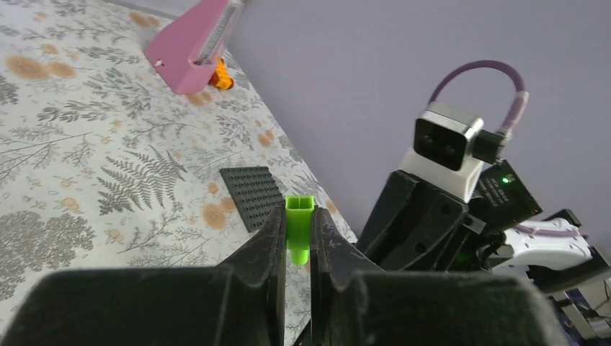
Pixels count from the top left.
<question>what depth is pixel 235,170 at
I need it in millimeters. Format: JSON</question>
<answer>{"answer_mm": 588}</answer>
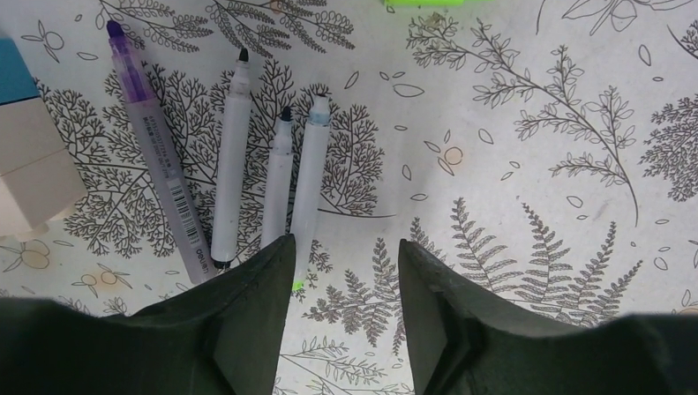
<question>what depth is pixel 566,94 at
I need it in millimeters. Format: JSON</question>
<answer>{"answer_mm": 142}</answer>
